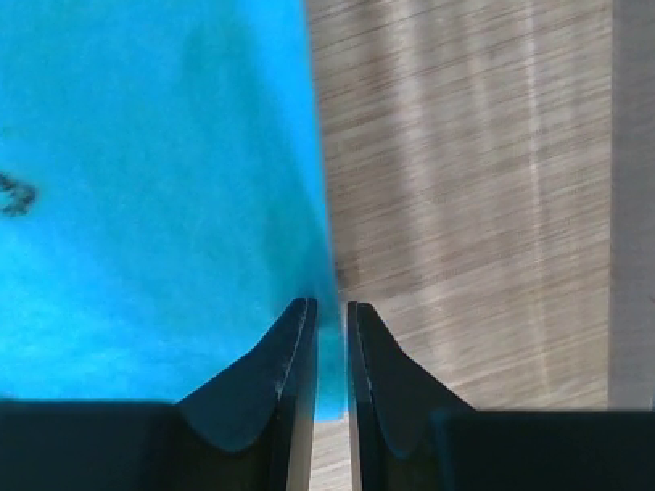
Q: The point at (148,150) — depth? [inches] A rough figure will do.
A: 5 inches
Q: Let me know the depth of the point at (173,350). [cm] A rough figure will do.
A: 16 centimeters
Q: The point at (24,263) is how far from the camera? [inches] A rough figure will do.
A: 6 inches
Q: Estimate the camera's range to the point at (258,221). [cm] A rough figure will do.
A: 14 centimeters
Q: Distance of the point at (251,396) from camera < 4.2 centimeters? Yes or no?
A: no
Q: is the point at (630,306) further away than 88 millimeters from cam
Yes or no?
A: yes
